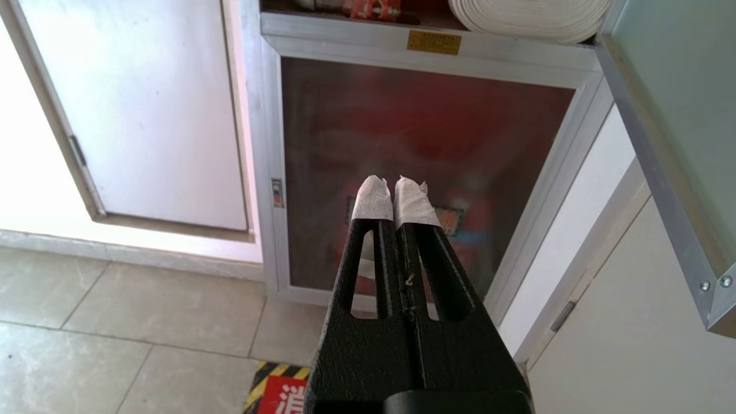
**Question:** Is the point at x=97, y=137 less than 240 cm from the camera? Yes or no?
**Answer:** yes

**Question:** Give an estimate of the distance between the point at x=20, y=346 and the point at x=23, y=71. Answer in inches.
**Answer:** around 31.6 in

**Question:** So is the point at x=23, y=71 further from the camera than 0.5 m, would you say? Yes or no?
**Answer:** yes

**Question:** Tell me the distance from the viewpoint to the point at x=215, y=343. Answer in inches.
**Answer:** around 49.8 in

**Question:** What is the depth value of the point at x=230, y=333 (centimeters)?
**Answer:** around 129.8 cm

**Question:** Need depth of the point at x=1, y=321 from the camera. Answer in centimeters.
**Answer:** around 123.6 cm

